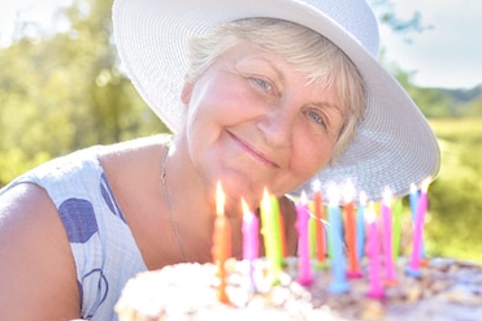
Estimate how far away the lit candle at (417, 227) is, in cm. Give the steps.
Edges: (423, 181), (415, 276)
Physical span ≈ 6.3 cm
Span in the image = sqrt((423 - 415)^2 + (276 - 181)^2) = 95 px
Focal length ≈ 710 px
Depth = focal length * physical span / span in the image = 710 * 6.3 / 95 = 47.1 cm
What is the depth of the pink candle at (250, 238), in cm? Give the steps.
Edges: (250, 207), (251, 290)
Physical span ≈ 5.2 cm
Span in the image = sqrt((251 - 250)^2 + (290 - 207)^2) = 83 px
Depth = focal length * physical span / span in the image = 710 * 5.2 / 83 = 44.5 cm
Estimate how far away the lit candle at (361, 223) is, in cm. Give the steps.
Edges: (363, 191), (360, 265)
Physical span ≈ 5.1 cm
Span in the image = sqrt((363 - 360)^2 + (265 - 191)^2) = 74 px
Depth = focal length * physical span / span in the image = 710 * 5.1 / 74 = 48.9 cm
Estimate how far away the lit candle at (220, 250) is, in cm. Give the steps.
Edges: (220, 181), (220, 301)
Physical span ≈ 7.0 cm
Span in the image = 301 - 181 = 120 px
Depth = focal length * physical span / span in the image = 710 * 7.0 / 120 = 41.4 cm
